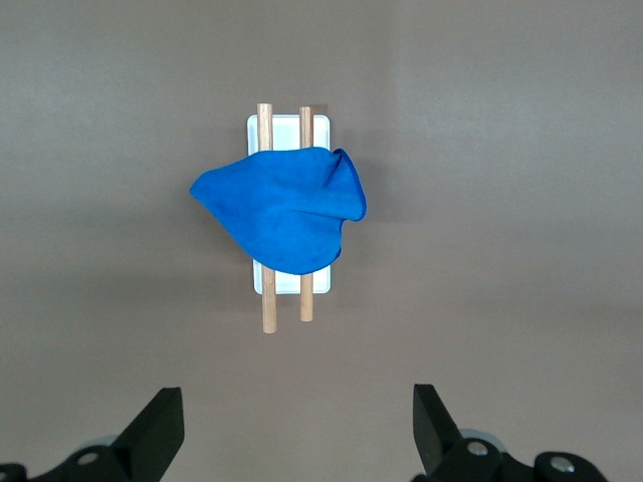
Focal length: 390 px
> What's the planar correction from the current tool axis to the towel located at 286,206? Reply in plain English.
For a straight-on approach to the towel located at 286,206, shift the end effector 0.026 metres left and 0.081 metres up.
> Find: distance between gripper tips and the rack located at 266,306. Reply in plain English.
Distance from the fingertips to the rack located at 266,306: 0.261 metres.
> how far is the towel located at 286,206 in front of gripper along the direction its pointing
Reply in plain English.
The along-axis distance from the fingertips to the towel located at 286,206 works out to 0.217 metres.
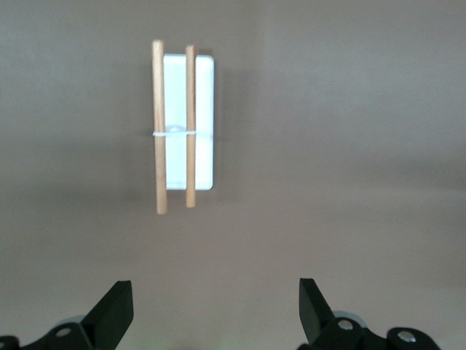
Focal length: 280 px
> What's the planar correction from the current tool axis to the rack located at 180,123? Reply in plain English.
For a straight-on approach to the rack located at 180,123, shift the end effector 0.087 metres left and 0.129 metres up.
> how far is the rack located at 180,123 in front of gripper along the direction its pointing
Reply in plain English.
The along-axis distance from the fingertips to the rack located at 180,123 works out to 0.351 metres.
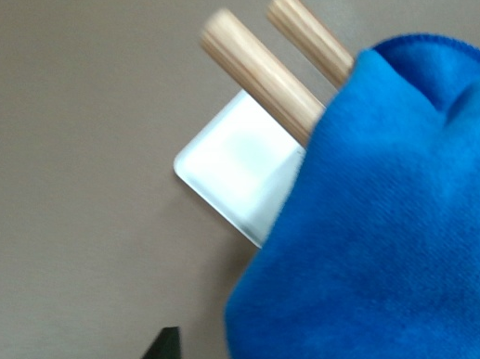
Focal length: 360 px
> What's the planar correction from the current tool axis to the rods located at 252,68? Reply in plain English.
For a straight-on approach to the rods located at 252,68, shift the end effector 0.004 metres right and 0.110 metres up.
